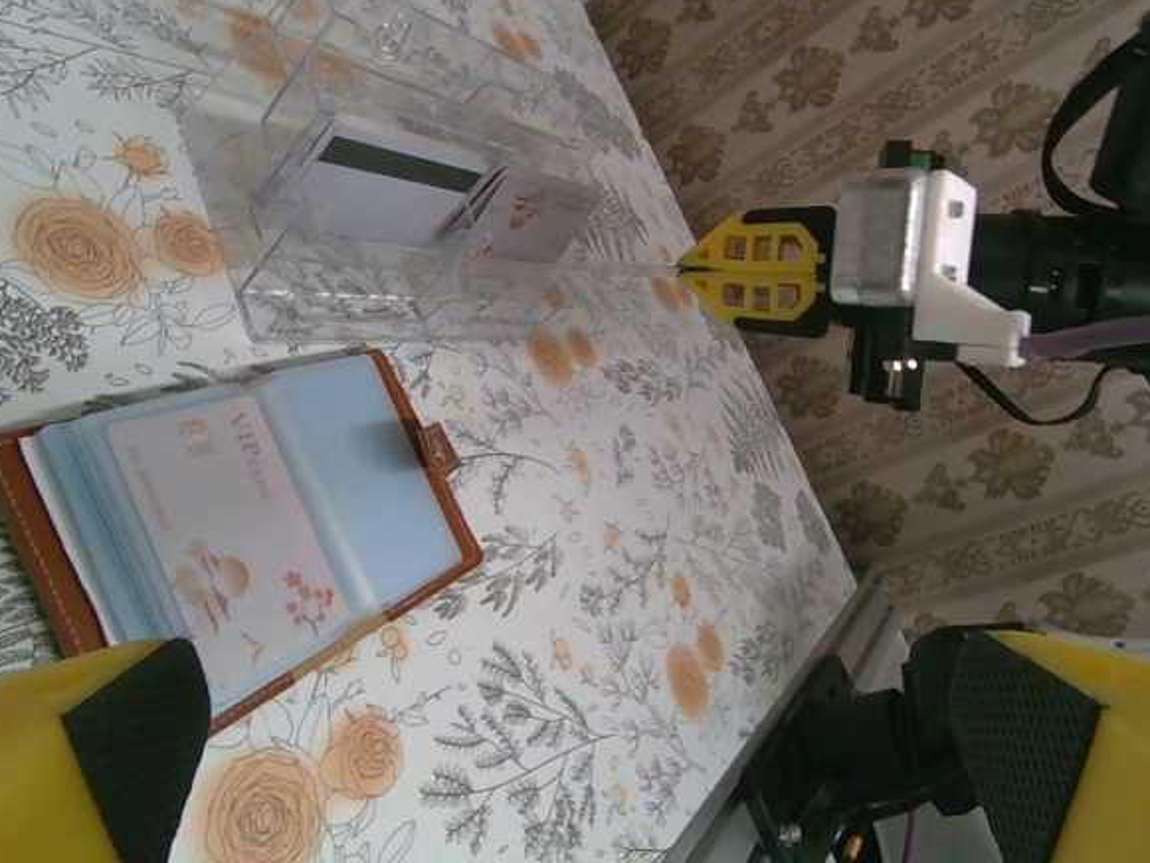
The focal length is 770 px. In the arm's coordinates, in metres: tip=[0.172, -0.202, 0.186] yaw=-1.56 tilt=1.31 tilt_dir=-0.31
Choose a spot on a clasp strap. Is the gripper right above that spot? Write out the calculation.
Clasp strap: pixel (434, 444)
Spot straight below the gripper: (17, 857)
Gap right in the image ≈ 0.088 m
Gap up in the image ≈ 0.158 m
Image right, in the arm's axes = (cos(yaw), sin(yaw)) = (cos(-1.56), sin(-1.56)) = (0.011, -1.000)
Image up, in the arm's axes = (-sin(yaw), cos(yaw)) = (1.000, 0.011)
Move = gap right × image right + gap up × image up = 0.088 × (0.011, -1.000) + 0.158 × (1.000, 0.011) = (0.159, -0.086) m
New position = tip + move = (0.172, -0.202) + (0.159, -0.086) = (0.331, -0.288) m
Length of the move = √(0.159² + (-0.086)²) = 0.181 m
Lined up (within 0.02 m)? 0.181 ≥ 0.02, so no
